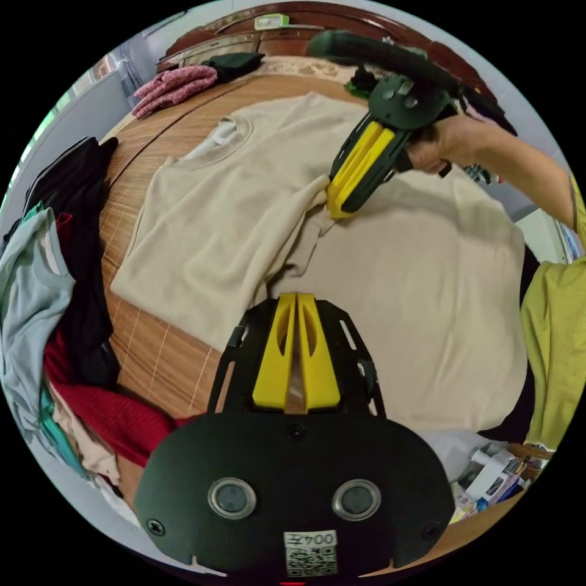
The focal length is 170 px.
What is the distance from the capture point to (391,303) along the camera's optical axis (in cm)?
18.4

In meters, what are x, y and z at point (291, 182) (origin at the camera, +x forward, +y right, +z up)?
(0.185, -0.005, 0.144)

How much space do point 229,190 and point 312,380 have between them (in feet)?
0.741

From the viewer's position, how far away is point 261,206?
0.177m

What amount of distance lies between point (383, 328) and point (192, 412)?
0.828ft

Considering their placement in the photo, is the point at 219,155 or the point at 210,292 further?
the point at 219,155

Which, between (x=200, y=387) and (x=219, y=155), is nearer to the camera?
(x=200, y=387)

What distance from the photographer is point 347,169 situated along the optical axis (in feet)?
0.445

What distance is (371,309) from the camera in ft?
0.598

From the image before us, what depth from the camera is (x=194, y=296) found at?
16.2 centimetres

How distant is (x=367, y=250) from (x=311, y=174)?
0.123m

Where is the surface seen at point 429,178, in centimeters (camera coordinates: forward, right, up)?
(22.3, 26.2, 23.4)

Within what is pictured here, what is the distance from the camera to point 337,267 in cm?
18.9

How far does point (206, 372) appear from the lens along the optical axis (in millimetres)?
173

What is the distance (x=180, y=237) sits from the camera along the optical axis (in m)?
0.176

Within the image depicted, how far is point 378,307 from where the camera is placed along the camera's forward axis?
0.183 meters

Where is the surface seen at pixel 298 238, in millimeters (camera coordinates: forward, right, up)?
(176, 4, 64)

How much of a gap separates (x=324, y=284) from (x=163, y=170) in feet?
1.097

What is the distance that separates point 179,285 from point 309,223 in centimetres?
15.9

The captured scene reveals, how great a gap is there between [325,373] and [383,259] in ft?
0.569

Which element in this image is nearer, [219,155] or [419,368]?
[419,368]
